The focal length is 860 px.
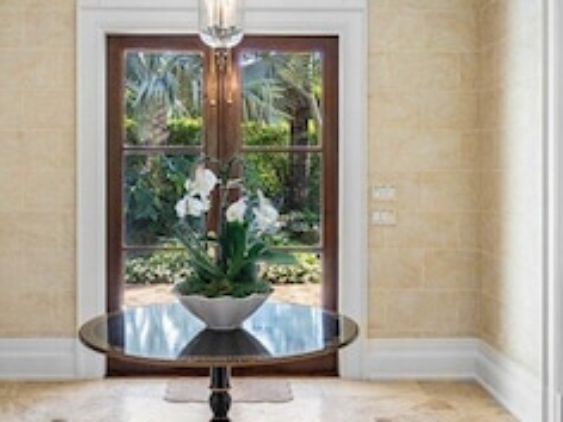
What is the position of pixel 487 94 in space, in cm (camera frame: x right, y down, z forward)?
(113, -66, 491)

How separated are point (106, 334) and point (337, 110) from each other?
254 centimetres

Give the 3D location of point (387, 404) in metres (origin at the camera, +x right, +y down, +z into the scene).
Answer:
(0.54, 1.00, 4.57)

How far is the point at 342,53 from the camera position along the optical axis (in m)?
4.98

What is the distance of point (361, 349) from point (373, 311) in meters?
0.23

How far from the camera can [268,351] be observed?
275 centimetres

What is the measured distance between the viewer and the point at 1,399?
4443 millimetres

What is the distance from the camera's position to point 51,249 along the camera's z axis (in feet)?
15.8

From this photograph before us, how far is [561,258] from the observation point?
3.98m

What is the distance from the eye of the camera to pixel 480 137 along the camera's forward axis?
503cm

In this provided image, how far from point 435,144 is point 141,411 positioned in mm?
2232

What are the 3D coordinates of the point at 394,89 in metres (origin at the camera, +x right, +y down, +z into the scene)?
(0.64, -0.70, 5.00)

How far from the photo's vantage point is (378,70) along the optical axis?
498 cm

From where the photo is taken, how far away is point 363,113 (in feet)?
16.3

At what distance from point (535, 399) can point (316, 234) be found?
5.09 ft

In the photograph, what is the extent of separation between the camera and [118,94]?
4955 millimetres

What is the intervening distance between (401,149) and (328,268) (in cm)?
82

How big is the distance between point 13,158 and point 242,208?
2291 millimetres
